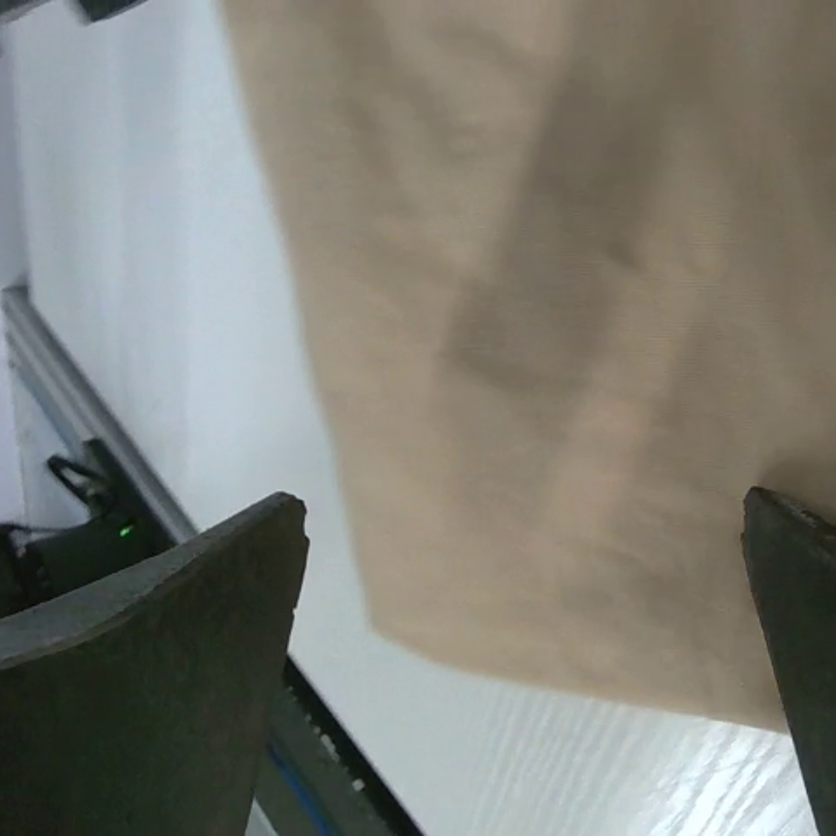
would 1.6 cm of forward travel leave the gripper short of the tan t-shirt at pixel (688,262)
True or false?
True

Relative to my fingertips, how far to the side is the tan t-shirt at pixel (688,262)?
The sideways correction needed to align the end effector with the tan t-shirt at pixel (688,262) is 3.3 cm to the right.

